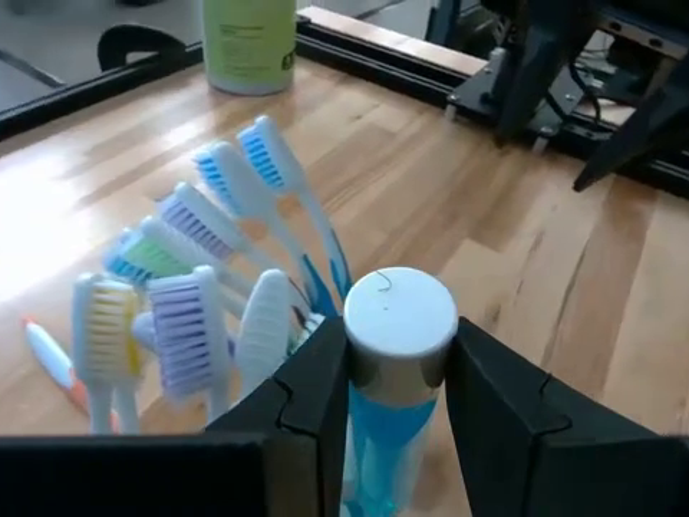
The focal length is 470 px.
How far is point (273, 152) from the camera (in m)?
0.169
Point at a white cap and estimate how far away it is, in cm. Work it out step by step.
Location: (398, 308)
Edges: (400, 267), (400, 407)
Apparent span = 407 - 267 = 140 px
Real span ≈ 2.9 cm
Depth = focal length × real span / apparent span = 470 × 2.9 / 140 = 9.7 cm
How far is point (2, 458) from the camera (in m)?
0.034
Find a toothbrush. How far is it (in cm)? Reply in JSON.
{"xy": [272, 157], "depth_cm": 16.9}
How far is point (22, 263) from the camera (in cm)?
32.5
